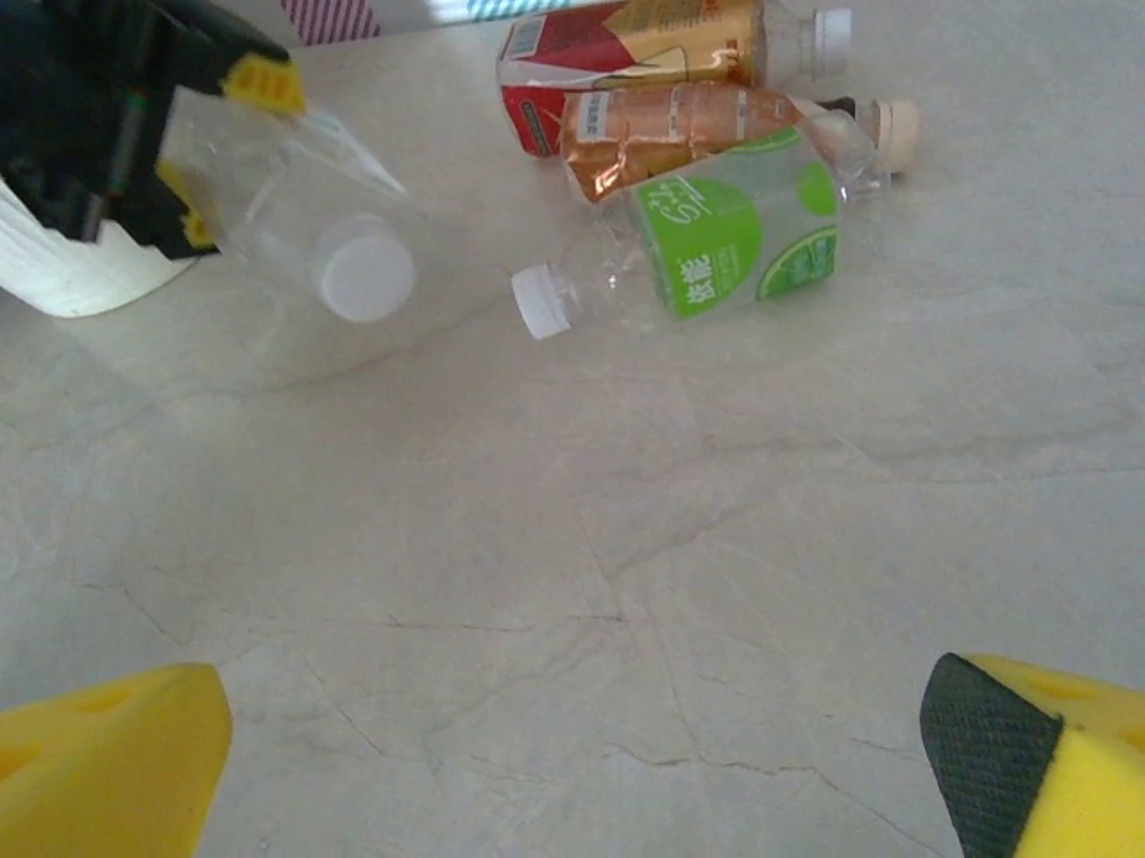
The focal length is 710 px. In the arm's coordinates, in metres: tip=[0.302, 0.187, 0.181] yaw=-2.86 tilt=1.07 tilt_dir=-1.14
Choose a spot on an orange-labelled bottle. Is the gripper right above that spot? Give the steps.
Orange-labelled bottle: at (671, 117)
Spot straight below the gripper: (717, 815)
Error right in the picture ≈ 0.023 m (as if seen from straight overhead; perspective puts the point's pixel left of the landing spot)
Error up in the picture ≈ 0.280 m
Picture right, in the arm's axes = (cos(yaw), sin(yaw)) = (cos(-2.86), sin(-2.86)) = (-0.961, -0.278)
Picture up, in the arm's axes = (-sin(yaw), cos(yaw)) = (0.278, -0.961)
Move = error right × picture right + error up × picture up = 0.023 × (-0.961, -0.278) + 0.280 × (0.278, -0.961) = (0.056, -0.275) m
New position = tip + move = (0.302, 0.187) + (0.056, -0.275) = (0.358, -0.088) m
Length of the move = √(0.056² + (-0.275)²) = 0.281 m
Lined up (within 0.02 m)? 0.281 ≥ 0.02, so no
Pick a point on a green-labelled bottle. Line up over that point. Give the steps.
Green-labelled bottle: at (734, 233)
Spot straight below the gripper: (717, 815)
Error right in the picture ≈ 0.039 m
Error up in the picture ≈ 0.201 m
Picture right, in the arm's axes = (cos(yaw), sin(yaw)) = (cos(-2.86), sin(-2.86)) = (-0.961, -0.278)
Picture up, in the arm's axes = (-sin(yaw), cos(yaw)) = (0.278, -0.961)
Move = error right × picture right + error up × picture up = 0.039 × (-0.961, -0.278) + 0.201 × (0.278, -0.961) = (0.018, -0.204) m
New position = tip + move = (0.302, 0.187) + (0.018, -0.204) = (0.320, -0.017) m
Length of the move = √(0.018² + (-0.204)²) = 0.205 m
Lined up to begin with (within 0.02 m)? 0.205 ≥ 0.02, so no
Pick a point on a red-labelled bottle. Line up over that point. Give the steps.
Red-labelled bottle: at (609, 45)
Spot straight below the gripper: (717, 815)
Error right in the picture ≈ -0.002 m
Error up in the picture ≈ 0.344 m
Picture right, in the arm's axes = (cos(yaw), sin(yaw)) = (cos(-2.86), sin(-2.86)) = (-0.961, -0.278)
Picture up, in the arm's axes = (-sin(yaw), cos(yaw)) = (0.278, -0.961)
Move = error right × picture right + error up × picture up = -0.002 × (-0.961, -0.278) + 0.344 × (0.278, -0.961) = (0.098, -0.330) m
New position = tip + move = (0.302, 0.187) + (0.098, -0.330) = (0.400, -0.143) m
Length of the move = √(0.098² + (-0.330)²) = 0.344 m
Lined up to begin with (within 0.02 m)? 0.344 ≥ 0.02, so no
